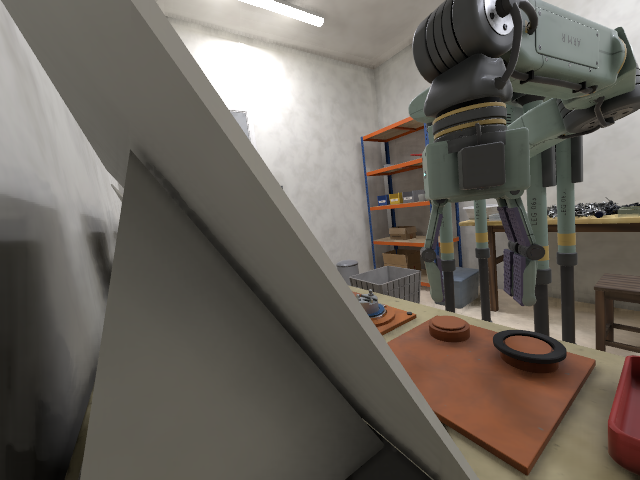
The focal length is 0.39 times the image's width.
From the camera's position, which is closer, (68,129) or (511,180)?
(511,180)

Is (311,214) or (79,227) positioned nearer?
(79,227)

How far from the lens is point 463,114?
238 mm

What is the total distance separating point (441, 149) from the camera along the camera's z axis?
25.0 centimetres

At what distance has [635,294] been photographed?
1.29 m

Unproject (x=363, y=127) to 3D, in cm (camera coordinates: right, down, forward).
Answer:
(55.3, -143.0, 339.2)

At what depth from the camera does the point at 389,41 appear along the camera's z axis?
2.90m

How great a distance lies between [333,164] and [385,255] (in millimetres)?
1276

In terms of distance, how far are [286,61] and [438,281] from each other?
316.9 cm

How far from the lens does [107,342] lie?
102 millimetres

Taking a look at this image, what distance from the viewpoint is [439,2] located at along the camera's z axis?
7.878 feet

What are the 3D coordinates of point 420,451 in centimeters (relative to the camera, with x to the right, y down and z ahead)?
(4.7, 9.9, 12.5)

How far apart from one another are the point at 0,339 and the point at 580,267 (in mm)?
3003

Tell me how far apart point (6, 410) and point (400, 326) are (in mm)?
368

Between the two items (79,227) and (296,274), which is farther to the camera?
(79,227)

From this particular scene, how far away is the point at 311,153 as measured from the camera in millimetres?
2972

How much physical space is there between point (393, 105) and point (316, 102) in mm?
1008

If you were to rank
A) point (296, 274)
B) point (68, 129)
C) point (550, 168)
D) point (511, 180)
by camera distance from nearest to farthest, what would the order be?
point (296, 274) → point (511, 180) → point (68, 129) → point (550, 168)

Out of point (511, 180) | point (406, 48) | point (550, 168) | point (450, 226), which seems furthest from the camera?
point (406, 48)

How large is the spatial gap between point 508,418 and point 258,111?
2.89 meters

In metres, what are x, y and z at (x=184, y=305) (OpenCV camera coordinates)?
(-0.059, 0.029, 0.116)

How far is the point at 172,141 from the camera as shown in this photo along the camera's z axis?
0.07m

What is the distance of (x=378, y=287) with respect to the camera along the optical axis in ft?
6.19
